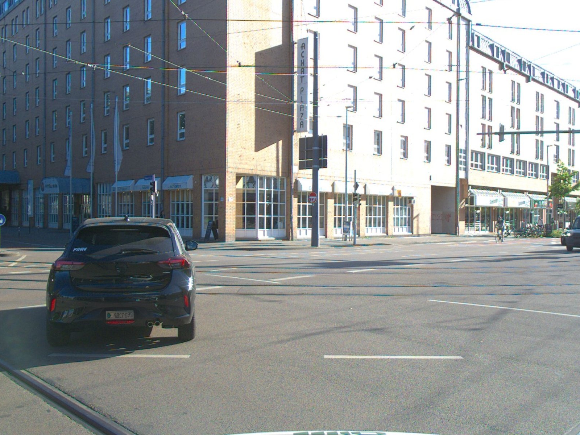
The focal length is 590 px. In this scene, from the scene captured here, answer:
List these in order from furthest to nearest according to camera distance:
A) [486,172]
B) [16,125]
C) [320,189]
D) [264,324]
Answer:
1. [16,125]
2. [486,172]
3. [320,189]
4. [264,324]

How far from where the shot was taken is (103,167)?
46.5 metres

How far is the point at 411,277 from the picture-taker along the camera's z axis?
47.2 feet

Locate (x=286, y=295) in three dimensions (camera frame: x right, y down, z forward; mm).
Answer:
(-68, 1448, 11381)

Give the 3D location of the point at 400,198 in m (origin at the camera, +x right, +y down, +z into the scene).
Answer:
(9.04, -1.53, 47.83)

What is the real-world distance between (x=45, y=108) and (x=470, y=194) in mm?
42351

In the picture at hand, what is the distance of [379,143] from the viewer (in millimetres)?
45515

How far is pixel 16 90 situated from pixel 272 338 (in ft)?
218

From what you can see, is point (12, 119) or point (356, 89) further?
point (12, 119)

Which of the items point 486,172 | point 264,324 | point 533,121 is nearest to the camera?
point 264,324

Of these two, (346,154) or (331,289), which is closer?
(331,289)

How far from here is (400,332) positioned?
25.3ft

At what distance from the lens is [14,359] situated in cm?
615

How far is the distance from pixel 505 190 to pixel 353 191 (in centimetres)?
2925

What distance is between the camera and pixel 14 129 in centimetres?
6513

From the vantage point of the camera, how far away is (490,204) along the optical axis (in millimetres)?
59559

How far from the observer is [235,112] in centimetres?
3425

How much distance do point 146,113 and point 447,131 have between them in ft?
91.0

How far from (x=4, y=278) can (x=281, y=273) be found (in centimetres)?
705

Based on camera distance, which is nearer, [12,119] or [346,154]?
[346,154]

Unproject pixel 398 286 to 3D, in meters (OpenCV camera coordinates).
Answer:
(2.35, 1.43, 12.58)

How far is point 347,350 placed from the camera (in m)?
6.65

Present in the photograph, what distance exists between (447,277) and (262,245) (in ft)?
60.2
